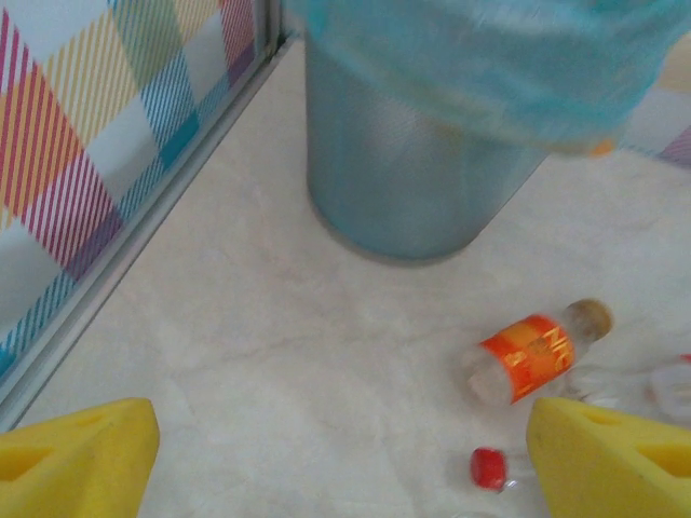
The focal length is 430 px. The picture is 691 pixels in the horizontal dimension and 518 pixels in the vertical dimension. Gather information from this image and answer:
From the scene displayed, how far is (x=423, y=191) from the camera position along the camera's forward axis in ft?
1.070

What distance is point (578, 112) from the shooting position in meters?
0.226

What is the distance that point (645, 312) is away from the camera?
457mm

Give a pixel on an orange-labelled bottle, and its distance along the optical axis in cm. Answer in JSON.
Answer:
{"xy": [534, 350], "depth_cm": 35.4}

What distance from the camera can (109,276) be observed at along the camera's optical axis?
1.361 feet

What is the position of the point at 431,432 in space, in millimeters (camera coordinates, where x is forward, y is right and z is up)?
(370, 81, -151)

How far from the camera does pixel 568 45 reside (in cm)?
19.6

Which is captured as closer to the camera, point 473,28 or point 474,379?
point 473,28

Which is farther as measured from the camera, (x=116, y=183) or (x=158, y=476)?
(x=116, y=183)

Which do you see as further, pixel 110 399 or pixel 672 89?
pixel 672 89

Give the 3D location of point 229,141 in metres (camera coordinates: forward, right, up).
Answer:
(0.512, -0.133, 0.144)

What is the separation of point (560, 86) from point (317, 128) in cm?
19.7

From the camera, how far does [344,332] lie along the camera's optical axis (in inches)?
16.04

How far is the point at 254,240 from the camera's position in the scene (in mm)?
448

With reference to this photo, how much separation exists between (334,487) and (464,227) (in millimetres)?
251

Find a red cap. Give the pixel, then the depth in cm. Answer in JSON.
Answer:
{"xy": [488, 467], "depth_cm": 32.1}

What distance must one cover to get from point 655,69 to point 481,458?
0.285 metres

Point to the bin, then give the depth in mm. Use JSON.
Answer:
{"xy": [410, 162], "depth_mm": 302}

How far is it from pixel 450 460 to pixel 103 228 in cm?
42.0

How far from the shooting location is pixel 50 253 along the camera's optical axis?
0.396 meters
